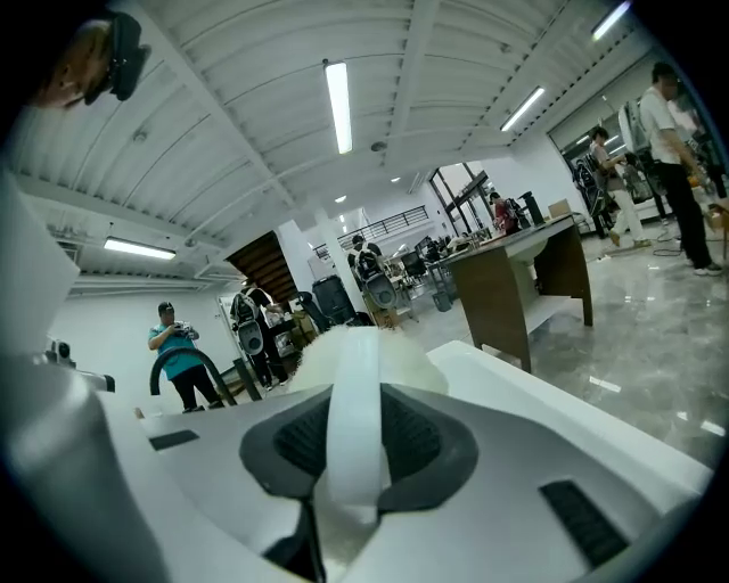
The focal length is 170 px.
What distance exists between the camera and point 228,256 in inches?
122.41

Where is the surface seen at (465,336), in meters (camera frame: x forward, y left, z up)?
(1.520, -0.971, -0.396)

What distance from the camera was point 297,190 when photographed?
2.594 m

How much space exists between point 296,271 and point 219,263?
1812mm

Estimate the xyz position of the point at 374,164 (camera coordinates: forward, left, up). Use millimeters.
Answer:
(2703, -161, 2398)

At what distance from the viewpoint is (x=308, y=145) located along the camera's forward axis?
5.838ft

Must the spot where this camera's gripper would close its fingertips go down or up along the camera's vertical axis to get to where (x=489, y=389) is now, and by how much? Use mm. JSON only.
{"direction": "down", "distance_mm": 109}

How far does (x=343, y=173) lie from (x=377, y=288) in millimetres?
2199

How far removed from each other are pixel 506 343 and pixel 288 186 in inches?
128.92

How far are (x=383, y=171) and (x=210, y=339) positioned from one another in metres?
5.169

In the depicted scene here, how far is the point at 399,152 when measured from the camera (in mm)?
2472

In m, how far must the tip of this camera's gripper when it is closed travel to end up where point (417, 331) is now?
2.276

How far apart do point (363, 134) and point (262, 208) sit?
205.2 centimetres

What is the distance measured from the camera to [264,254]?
11.549ft

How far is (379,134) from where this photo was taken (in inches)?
79.60

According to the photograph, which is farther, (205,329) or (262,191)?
(205,329)

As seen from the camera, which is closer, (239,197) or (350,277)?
(239,197)

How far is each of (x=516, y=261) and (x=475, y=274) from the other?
22.6 centimetres

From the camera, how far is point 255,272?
376.2cm

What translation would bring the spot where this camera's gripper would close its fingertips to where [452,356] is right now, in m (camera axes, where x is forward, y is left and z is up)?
(0.273, -0.219, -0.095)

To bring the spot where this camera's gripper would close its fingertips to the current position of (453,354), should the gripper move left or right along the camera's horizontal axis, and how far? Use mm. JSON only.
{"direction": "right", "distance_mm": 224}

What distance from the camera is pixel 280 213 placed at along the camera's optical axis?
8.952 feet

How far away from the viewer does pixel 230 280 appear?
3.885 metres

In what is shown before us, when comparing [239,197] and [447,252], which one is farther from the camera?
[447,252]

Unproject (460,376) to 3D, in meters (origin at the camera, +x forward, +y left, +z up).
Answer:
(0.308, -0.195, -0.165)
